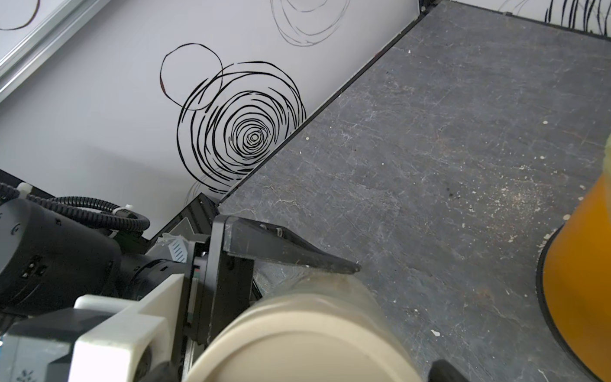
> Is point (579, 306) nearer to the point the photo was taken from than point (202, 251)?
No
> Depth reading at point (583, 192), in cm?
I'd estimate 39.9 centimetres.
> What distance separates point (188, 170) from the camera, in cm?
It's roughly 67.7 centimetres from the lens.
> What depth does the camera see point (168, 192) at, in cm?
I'd say 67.8 centimetres.
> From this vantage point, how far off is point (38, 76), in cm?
Close to 46.3 centimetres.
